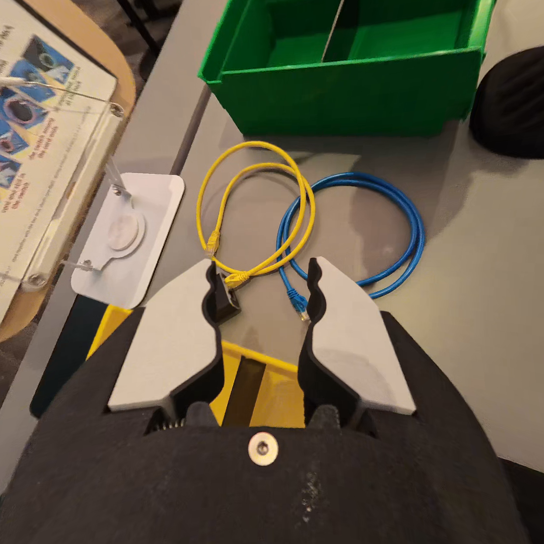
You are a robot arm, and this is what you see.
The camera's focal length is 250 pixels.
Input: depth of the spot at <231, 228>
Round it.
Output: 14 inches from the camera.
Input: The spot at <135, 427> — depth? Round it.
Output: Roughly 2 inches.
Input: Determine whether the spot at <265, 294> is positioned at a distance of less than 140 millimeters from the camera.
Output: No
